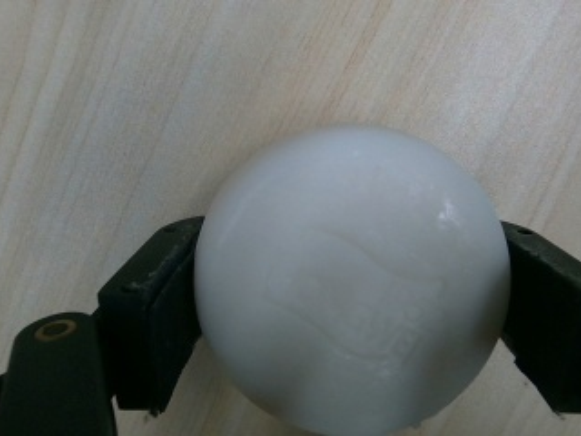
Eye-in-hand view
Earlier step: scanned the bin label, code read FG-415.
Operator: I need the actual distance from the surface at <69, 39> to the surface at <265, 366>, not the on-screen one. [cm]
Robot: 9.4 cm.
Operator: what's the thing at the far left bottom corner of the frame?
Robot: It's a black gripper part with a small round ring on it.
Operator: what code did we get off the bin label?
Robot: The bin label code was FG-415.
Operator: Measure the surface at <520, 304> to the surface at <236, 320>, straight line. [cm]
Robot: 5.8 cm.
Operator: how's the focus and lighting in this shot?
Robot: Slightly soft, dim lighting
Operator: Where along the depth axis is the white rounded soap bar at <351, 282>, counting from the camera, in cm?
Robot: 7.1 cm.
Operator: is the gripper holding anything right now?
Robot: Yes, a smooth white rounded object that looks like a bar of soap is between its jaws.
Operator: how far is it the surface at <24, 80> to the white rounded soap bar at <351, 282>
[cm]
Robot: 9.8 cm.
